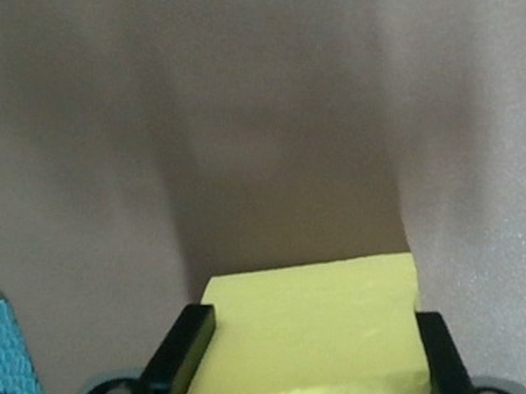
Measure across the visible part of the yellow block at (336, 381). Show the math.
True span ≈ 4.7 cm
Endpoints: (193, 381), (427, 381)
Span in the image = 427 - 193 = 234 px
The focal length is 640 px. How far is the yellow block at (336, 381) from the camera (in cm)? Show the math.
Depth = focal length · true span / span in the image = 640 · 4.7 / 234 = 12.9 cm
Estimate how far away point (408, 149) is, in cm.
17.8
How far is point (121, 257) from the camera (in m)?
0.192
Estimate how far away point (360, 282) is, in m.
0.167
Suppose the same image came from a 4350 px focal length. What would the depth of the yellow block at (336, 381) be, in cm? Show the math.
Depth = focal length · true span / span in the image = 4350 · 4.7 / 234 = 87.4 cm
